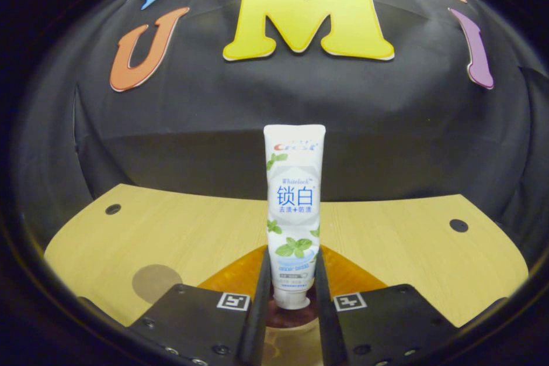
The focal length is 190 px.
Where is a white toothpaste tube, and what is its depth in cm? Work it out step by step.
Position in the image: (294, 141)
Opposite edges: (267, 216), (319, 216)
Span in pixels = 319 - 267 = 52 px
Physical span ≈ 3.1 cm
Depth = focal length × physical span / span in pixels = 190 × 3.1 / 52 = 11.3 cm
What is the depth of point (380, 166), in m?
0.377
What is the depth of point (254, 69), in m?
0.324
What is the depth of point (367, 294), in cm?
6.5
